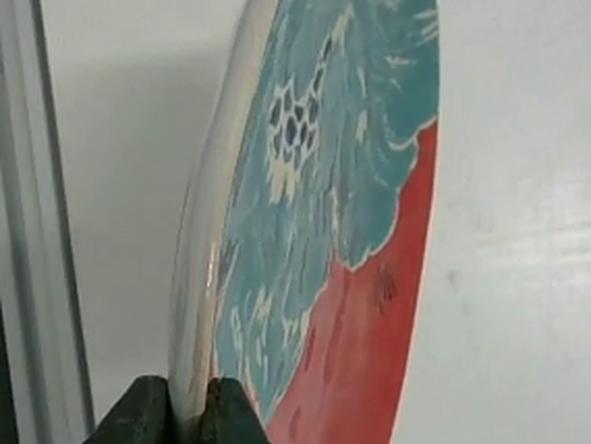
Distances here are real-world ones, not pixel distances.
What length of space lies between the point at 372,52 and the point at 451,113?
0.609 ft

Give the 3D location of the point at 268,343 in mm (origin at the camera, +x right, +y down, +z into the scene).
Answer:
(-6, 27, 176)

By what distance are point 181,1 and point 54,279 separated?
5.78 inches

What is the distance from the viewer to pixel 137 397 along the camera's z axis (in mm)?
126

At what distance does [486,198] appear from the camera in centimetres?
38.2

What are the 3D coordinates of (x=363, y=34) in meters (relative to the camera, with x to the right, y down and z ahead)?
(0.016, -0.044, 0.201)

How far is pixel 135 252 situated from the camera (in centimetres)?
38.7

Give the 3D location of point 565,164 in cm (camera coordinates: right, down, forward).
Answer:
(12.0, -2.5, 38.1)

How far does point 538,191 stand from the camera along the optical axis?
0.381 metres

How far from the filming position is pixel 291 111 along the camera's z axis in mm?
172

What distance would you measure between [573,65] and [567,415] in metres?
0.158

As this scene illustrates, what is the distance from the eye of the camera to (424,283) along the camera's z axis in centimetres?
38.1

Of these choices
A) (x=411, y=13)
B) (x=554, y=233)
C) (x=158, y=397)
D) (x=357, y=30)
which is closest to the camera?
(x=158, y=397)

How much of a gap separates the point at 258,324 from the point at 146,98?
244mm

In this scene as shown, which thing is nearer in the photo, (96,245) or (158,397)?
(158,397)

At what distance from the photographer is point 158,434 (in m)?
0.117

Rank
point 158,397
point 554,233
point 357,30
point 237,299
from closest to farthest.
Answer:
point 158,397, point 237,299, point 357,30, point 554,233

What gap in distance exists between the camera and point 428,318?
0.380m

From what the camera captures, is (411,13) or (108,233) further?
(108,233)

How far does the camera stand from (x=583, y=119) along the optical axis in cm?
38.2

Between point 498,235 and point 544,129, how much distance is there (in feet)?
0.168

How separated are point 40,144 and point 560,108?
0.807 ft
